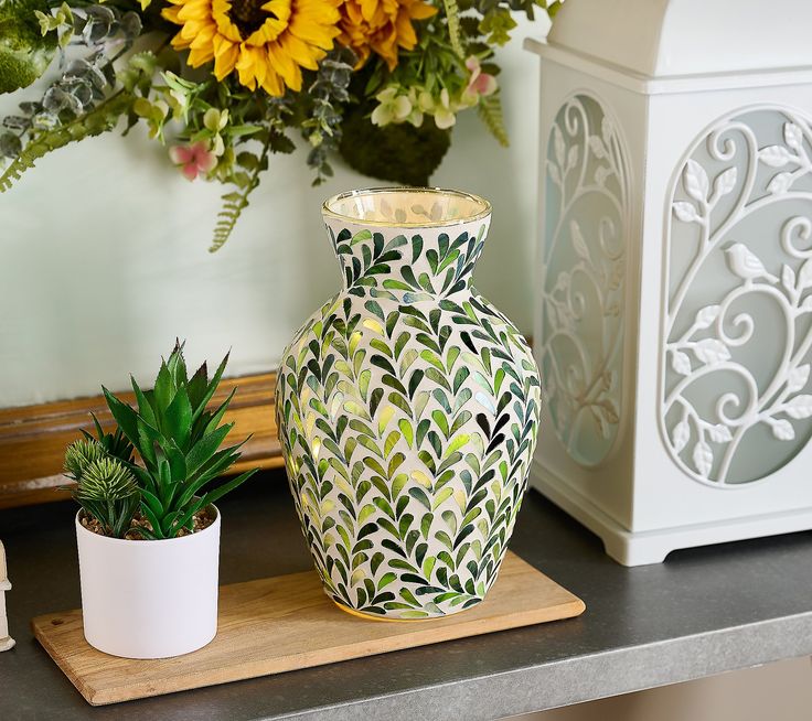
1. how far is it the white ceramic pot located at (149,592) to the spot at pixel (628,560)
1.2 ft
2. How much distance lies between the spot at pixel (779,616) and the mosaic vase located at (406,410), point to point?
1.0 ft
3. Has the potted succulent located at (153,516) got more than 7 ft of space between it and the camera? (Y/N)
N
